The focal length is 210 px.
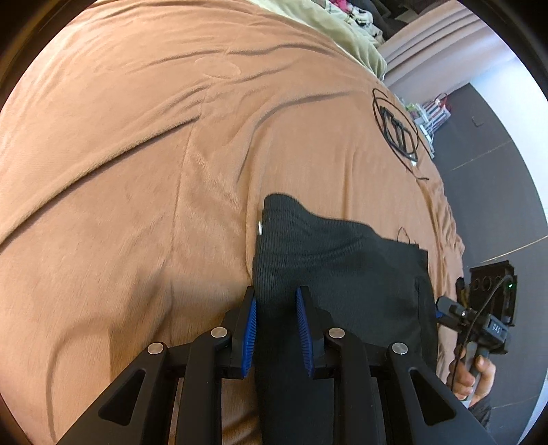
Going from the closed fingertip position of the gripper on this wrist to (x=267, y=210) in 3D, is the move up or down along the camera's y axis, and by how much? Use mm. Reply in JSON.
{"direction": "up", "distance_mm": 51}

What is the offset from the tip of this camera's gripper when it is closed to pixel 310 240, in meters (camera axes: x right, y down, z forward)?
(0.024, -0.033, 0.006)

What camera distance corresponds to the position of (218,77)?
0.148 metres

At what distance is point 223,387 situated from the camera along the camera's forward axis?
3.35 inches

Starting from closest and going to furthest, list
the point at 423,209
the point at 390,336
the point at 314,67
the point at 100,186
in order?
the point at 100,186 → the point at 390,336 → the point at 314,67 → the point at 423,209

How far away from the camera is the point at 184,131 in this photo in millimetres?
118

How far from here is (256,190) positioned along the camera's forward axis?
13.3 cm

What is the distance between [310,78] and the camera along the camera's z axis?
0.735 ft

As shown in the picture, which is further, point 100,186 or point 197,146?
point 197,146

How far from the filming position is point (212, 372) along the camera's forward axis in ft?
0.175

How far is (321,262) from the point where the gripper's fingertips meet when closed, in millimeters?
37

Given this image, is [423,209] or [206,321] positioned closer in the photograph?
[206,321]

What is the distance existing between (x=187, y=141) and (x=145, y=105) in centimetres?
4.6

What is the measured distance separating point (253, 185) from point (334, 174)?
0.303 feet

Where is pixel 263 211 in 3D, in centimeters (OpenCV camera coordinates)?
(-0.7, -1.6, 12.9)

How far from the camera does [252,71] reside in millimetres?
175

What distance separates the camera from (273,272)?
116 millimetres

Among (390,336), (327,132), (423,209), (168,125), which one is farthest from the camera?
(423,209)

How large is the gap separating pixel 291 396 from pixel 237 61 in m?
0.305

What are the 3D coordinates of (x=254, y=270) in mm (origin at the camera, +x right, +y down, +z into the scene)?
(-11, 19, 114)

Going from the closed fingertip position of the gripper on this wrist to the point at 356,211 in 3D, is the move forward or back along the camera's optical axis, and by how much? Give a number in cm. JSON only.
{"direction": "forward", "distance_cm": 5.8}

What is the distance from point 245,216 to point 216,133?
65 millimetres

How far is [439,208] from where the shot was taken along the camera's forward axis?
1.394 feet

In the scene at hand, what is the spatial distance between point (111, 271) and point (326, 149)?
0.204 meters

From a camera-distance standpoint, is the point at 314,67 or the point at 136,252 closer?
the point at 136,252

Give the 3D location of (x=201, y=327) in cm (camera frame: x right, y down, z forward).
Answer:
(-3.6, 4.5, 9.2)

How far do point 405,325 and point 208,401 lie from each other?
0.631 feet
